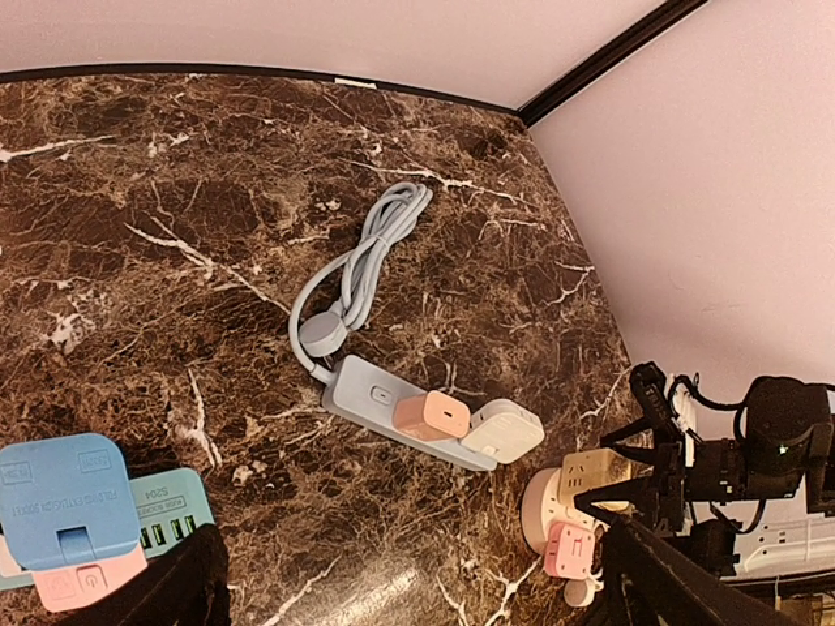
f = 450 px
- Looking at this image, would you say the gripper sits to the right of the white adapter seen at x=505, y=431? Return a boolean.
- false
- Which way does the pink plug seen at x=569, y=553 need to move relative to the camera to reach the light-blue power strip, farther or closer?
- closer
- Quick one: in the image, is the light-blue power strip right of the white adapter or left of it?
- left
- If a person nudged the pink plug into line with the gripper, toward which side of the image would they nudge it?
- left
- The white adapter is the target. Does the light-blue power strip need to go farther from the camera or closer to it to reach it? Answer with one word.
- farther
